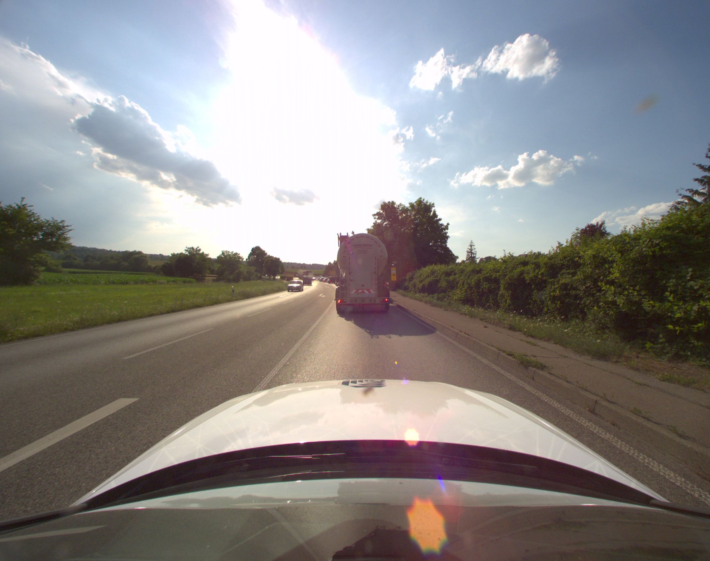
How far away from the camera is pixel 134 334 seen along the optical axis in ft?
24.6

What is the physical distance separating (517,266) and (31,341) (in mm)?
14683

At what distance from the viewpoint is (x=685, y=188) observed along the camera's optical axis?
22.6 meters

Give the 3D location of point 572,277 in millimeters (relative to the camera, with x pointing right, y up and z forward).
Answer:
(4954, 31, 6180)

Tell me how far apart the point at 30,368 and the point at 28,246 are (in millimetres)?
39195

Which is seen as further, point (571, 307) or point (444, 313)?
point (444, 313)

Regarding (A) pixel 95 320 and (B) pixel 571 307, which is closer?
(B) pixel 571 307

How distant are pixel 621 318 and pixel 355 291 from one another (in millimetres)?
8716

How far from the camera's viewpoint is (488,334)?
659cm

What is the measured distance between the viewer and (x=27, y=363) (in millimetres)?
4933

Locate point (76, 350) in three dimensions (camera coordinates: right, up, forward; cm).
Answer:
(-628, -155, 587)

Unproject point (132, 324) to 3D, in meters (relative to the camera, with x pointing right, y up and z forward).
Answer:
(-8.01, -1.57, 9.36)

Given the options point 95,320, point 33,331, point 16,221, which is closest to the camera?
point 33,331

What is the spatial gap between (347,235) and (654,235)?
386 inches

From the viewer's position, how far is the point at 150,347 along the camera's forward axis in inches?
244

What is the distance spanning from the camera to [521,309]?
28.9 feet

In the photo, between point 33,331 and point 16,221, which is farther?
point 16,221

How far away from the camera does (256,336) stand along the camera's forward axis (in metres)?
7.26

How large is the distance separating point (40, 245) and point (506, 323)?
45.1m

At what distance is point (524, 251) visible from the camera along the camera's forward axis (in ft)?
37.0

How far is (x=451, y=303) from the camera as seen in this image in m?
13.7

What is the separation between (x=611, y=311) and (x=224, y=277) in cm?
7351

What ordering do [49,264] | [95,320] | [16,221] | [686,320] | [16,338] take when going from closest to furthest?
[686,320] → [16,338] → [95,320] → [16,221] → [49,264]
